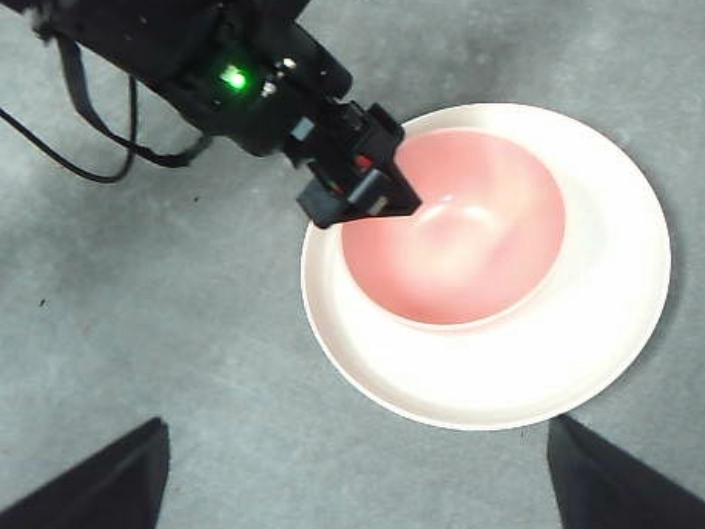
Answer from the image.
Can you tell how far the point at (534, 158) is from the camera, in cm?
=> 37.5
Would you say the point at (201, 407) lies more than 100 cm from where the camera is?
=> nope
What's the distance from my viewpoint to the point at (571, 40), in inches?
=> 18.5
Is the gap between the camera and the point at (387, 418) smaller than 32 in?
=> yep
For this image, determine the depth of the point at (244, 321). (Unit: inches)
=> 16.8
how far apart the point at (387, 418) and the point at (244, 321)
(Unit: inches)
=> 4.3
